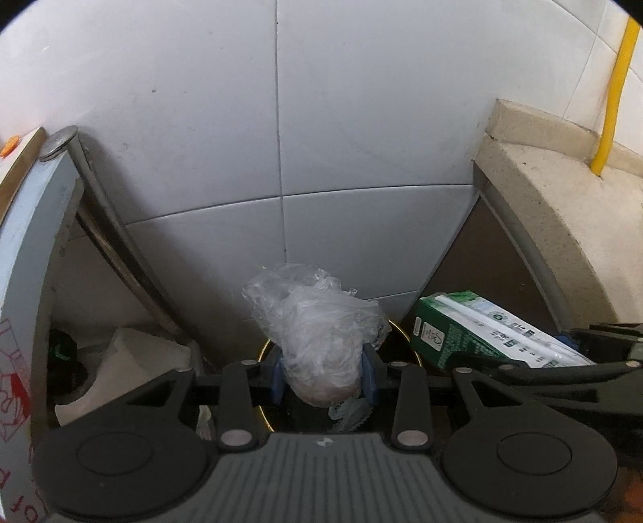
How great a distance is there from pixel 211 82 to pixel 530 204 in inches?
10.71

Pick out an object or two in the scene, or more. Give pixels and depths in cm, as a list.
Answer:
- plastic wad (321, 342): 13.1 cm

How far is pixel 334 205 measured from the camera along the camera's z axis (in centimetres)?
29.9

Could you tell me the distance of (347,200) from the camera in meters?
0.30

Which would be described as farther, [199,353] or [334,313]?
[199,353]

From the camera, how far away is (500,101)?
0.21 meters

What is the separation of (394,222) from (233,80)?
23.3 centimetres

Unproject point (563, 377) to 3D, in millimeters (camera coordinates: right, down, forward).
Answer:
(91, 38, 82)

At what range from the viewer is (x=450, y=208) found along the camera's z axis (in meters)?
0.33

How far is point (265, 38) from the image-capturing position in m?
0.15

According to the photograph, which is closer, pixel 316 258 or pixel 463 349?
pixel 463 349

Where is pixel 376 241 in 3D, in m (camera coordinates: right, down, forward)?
(0.064, -0.044, 0.362)

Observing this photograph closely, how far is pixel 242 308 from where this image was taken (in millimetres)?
427

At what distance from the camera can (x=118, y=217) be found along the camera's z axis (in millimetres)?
223

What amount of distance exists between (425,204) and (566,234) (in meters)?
0.17

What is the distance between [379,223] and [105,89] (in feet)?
0.99

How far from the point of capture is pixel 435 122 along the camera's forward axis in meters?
0.23

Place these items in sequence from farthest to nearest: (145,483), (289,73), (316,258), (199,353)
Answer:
(199,353) > (316,258) > (289,73) > (145,483)
